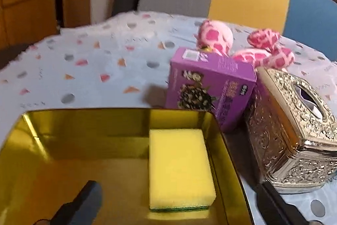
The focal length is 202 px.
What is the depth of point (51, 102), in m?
0.33
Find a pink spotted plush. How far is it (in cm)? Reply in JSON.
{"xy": [215, 35], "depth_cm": 33.6}
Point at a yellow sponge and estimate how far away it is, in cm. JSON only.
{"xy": [178, 165], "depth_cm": 21.9}
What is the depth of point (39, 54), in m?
0.47
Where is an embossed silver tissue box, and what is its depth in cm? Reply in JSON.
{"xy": [295, 132], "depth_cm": 18.5}
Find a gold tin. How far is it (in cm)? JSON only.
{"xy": [82, 113], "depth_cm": 24.5}
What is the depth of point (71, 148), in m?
0.26
